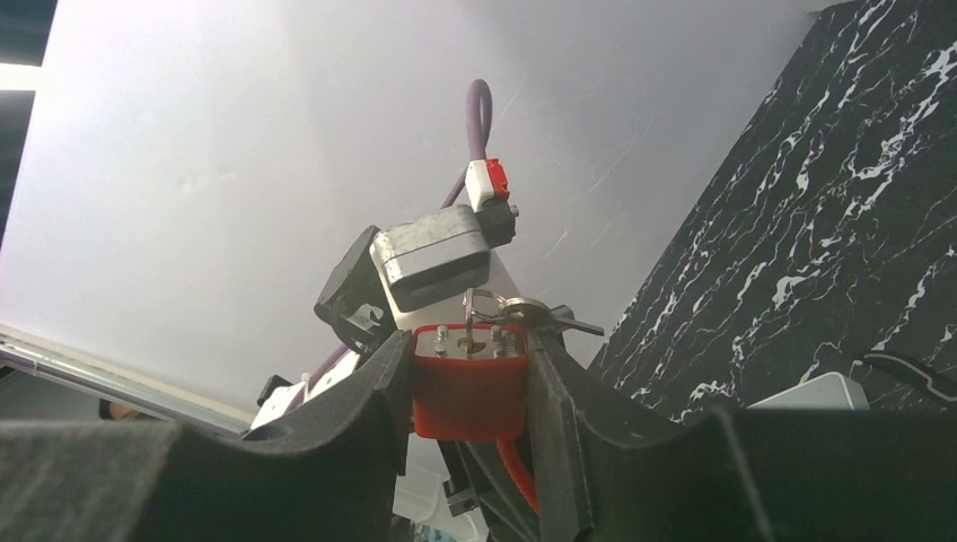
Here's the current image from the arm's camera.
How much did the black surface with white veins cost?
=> Can't tell from the photo.
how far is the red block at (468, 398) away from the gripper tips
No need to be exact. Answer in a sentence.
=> It's 2 centimeters.
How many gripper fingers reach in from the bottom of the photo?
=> Two gripper fingers reach in from the bottom.
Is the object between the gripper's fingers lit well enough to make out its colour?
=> Yes, it's lit well enough.
